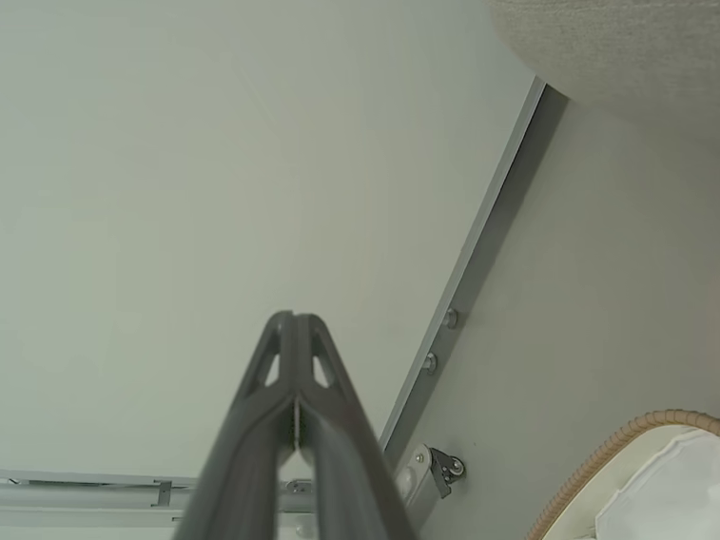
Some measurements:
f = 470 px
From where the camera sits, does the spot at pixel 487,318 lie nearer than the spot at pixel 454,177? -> no
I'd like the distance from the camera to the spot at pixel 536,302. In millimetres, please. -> About 724 mm from the camera.
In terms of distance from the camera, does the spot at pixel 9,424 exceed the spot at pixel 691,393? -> yes
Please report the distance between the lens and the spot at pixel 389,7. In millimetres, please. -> I'd say 583 mm.
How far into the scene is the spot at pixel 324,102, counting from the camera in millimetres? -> The spot at pixel 324,102 sits about 614 mm away.
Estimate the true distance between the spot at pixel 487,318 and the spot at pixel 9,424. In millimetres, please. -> Just about 824 mm.
